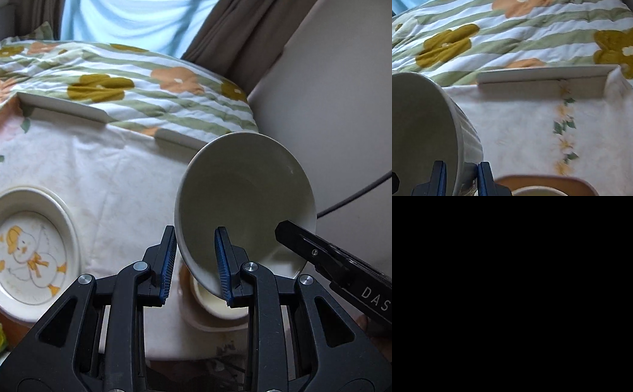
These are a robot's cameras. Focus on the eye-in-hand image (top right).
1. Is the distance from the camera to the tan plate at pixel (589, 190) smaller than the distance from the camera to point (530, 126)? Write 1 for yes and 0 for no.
1
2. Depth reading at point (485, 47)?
Somewhere near 29.3 inches.
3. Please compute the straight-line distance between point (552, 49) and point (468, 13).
19.3 inches
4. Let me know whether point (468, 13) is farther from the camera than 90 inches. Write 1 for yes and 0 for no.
0
